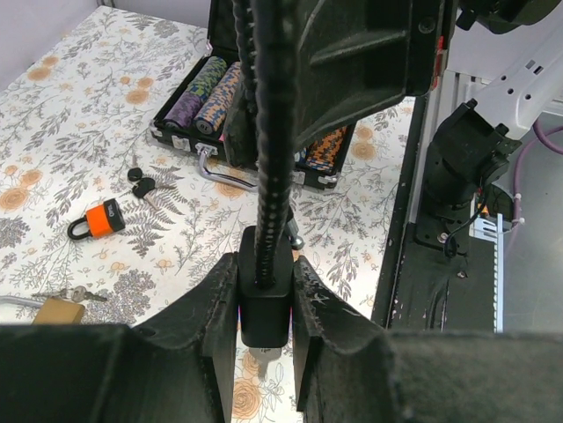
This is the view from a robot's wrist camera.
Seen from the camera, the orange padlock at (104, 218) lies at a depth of 19.7 inches.
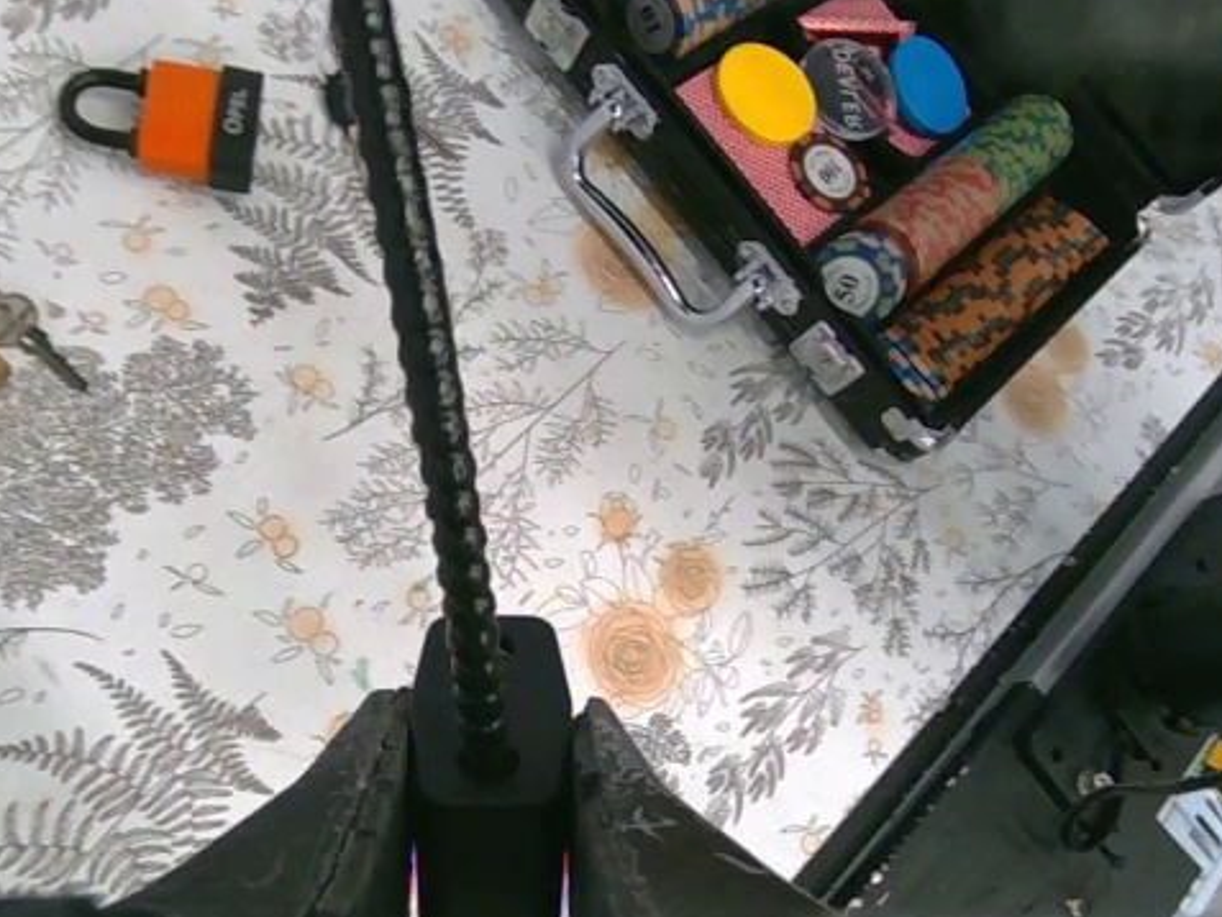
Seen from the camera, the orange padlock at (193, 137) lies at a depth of 15.9 inches.
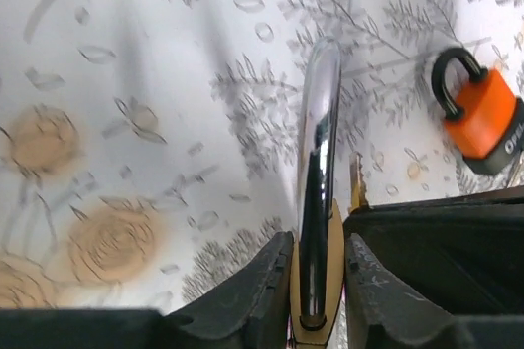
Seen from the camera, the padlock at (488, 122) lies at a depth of 8.8 inches.
